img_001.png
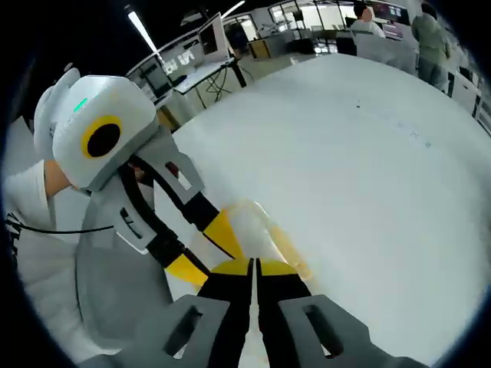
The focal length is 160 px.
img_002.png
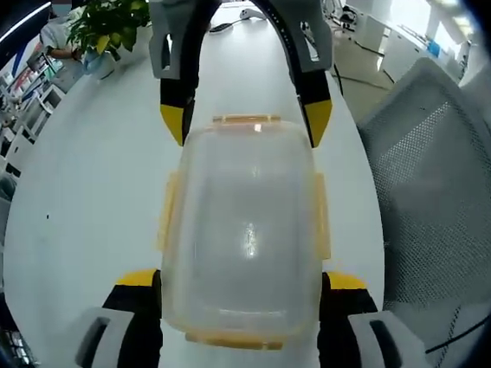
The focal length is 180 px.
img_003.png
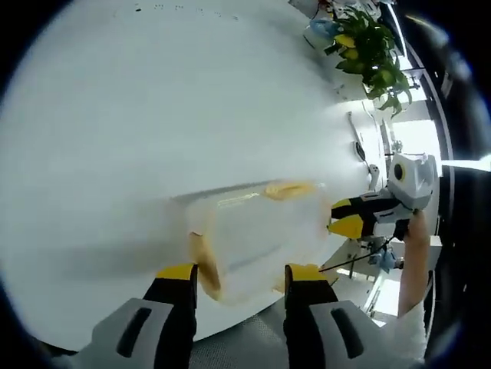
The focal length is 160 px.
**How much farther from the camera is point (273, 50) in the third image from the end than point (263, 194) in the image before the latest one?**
340.8 cm

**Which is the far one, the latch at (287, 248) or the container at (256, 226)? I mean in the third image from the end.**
The container

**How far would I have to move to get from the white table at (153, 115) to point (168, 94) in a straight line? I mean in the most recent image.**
3.4 cm

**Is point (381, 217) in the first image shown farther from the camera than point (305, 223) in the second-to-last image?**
Yes

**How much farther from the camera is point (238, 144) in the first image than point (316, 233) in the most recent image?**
7.3 cm

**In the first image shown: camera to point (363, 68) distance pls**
46.3 cm

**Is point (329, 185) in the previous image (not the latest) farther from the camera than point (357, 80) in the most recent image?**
No

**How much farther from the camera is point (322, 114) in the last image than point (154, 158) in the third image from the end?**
23.5 cm

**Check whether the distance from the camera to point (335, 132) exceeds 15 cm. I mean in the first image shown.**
Yes

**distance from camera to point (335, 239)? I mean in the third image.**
37.1 cm

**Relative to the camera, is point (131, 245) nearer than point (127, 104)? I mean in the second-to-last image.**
Yes

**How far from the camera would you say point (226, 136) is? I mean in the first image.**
43.1 cm

